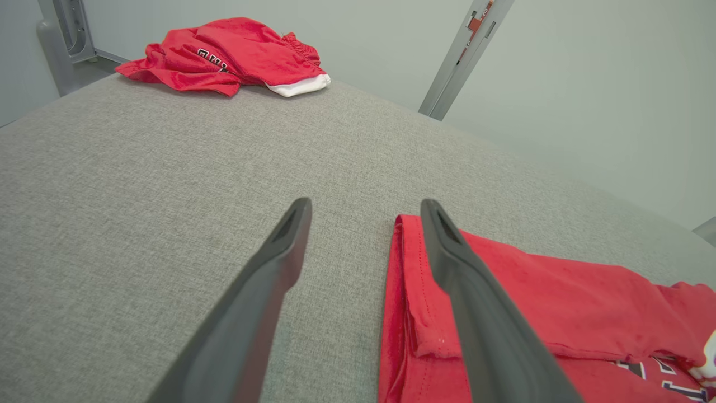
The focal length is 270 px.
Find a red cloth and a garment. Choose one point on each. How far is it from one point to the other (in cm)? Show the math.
Red cloth: pixel (607, 319), depth ≈ 20.6 cm
Garment: pixel (227, 54), depth ≈ 29.5 cm
Gap across the image ≈ 42.3 cm
Depth gap = 29.5 − 20.6 = 8.9 cm
Total distance = √(gap across the image² + depth gap²) = √(42.3² + 8.9²) = 43.2 cm
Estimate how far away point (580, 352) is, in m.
0.179
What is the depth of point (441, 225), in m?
0.089
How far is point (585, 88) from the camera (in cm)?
63.8
